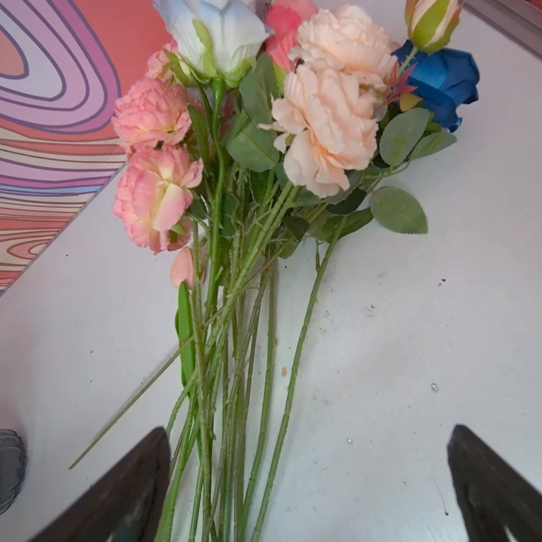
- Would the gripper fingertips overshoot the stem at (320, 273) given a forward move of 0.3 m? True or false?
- true
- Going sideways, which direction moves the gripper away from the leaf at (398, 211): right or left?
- left
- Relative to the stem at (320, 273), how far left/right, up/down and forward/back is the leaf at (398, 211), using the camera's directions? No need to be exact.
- 0.07 m right, 0.05 m up, 0.00 m back
